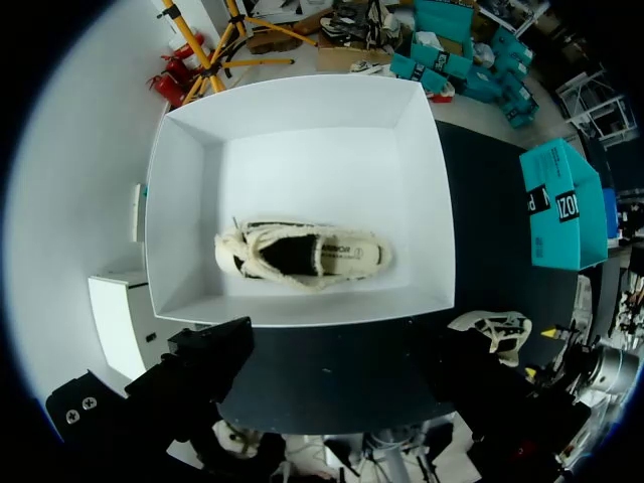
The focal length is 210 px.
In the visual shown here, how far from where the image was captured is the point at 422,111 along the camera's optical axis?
219mm

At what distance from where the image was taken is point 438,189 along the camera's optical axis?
0.222 meters

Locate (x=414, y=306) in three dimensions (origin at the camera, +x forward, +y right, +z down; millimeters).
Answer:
(231, 102, 70)

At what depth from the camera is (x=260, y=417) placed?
1.141 feet

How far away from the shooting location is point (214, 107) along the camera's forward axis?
229 millimetres

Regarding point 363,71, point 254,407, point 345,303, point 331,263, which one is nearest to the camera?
point 345,303

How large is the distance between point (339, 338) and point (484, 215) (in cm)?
37.2

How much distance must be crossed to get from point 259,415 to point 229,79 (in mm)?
1867

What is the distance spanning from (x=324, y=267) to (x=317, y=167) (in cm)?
16.5

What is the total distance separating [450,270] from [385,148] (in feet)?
0.793

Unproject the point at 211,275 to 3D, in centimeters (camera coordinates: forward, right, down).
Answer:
(34.1, -20.9, 5.0)

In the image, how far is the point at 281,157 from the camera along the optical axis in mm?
339

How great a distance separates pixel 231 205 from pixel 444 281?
34.5 cm

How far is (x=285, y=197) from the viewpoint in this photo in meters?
0.339

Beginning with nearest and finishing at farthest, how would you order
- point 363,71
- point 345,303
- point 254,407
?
point 345,303 → point 254,407 → point 363,71

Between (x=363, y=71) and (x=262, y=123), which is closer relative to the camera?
(x=262, y=123)

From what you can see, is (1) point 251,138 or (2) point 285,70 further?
(2) point 285,70

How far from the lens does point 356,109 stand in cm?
28.0

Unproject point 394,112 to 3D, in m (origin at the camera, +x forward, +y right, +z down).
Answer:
(0.282, 0.108, -0.219)

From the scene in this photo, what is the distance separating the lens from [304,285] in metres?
0.269

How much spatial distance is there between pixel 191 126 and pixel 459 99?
174.5 centimetres

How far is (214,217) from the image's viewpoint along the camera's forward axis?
13.38 inches

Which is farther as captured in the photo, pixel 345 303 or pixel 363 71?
pixel 363 71
